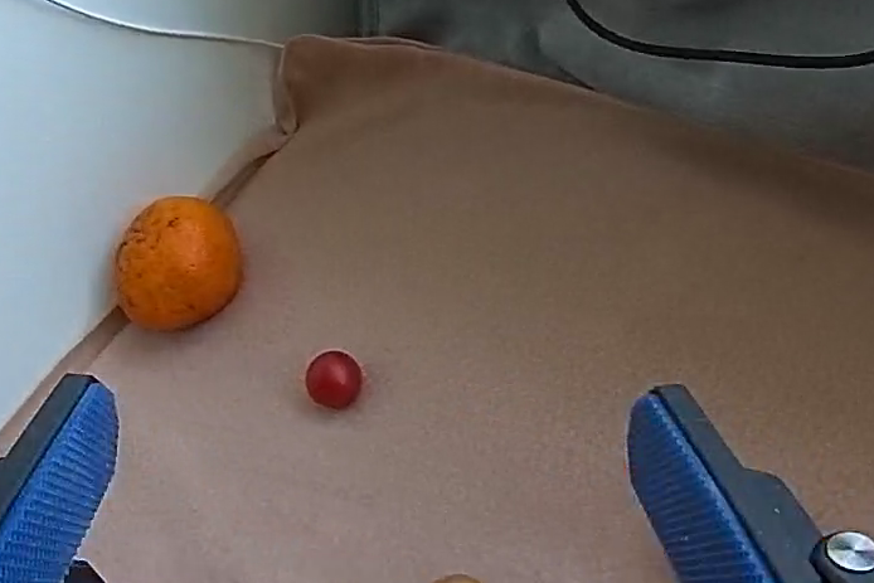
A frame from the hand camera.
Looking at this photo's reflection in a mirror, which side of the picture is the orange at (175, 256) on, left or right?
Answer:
right
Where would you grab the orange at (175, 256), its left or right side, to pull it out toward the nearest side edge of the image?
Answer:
left
